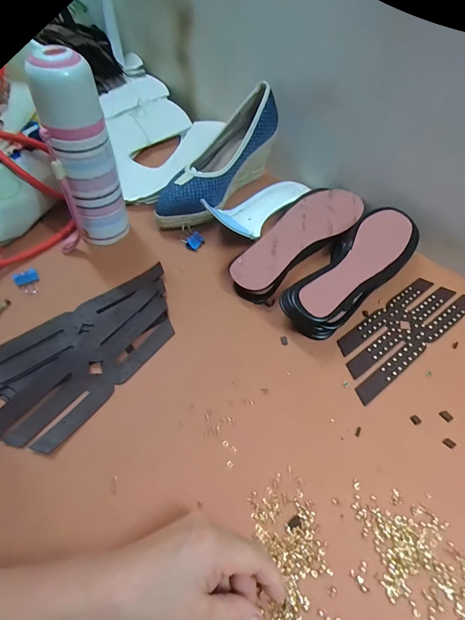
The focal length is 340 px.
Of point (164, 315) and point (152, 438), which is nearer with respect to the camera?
point (152, 438)

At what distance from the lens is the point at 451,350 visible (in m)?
0.392

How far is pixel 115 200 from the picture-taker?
1.363 ft

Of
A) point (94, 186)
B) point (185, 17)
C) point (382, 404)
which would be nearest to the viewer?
point (382, 404)

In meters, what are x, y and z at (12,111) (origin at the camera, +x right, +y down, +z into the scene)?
(-0.266, -0.240, 0.413)

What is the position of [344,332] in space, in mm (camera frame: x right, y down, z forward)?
(130, 26, 395)

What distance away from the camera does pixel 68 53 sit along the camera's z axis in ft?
1.016

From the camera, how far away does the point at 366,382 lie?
1.195ft

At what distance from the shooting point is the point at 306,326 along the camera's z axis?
395mm

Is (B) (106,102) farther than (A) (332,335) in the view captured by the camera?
Yes

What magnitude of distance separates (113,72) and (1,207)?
1.092 ft

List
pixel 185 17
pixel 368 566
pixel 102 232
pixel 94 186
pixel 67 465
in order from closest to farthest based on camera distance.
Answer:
pixel 368 566 < pixel 67 465 < pixel 94 186 < pixel 102 232 < pixel 185 17

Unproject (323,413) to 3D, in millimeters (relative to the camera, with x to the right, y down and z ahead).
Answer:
(91, 104, 342)

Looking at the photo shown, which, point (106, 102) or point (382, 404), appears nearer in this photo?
point (382, 404)

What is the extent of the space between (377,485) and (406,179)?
1.352 ft

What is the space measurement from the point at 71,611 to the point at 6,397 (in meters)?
0.199

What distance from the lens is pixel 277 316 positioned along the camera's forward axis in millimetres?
409

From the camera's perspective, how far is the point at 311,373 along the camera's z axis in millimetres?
366

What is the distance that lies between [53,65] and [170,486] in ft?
1.261

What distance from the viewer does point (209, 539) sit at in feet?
0.727

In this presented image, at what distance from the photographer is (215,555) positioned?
0.219 meters

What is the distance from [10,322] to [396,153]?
1.829 feet

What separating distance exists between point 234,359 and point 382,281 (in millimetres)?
202
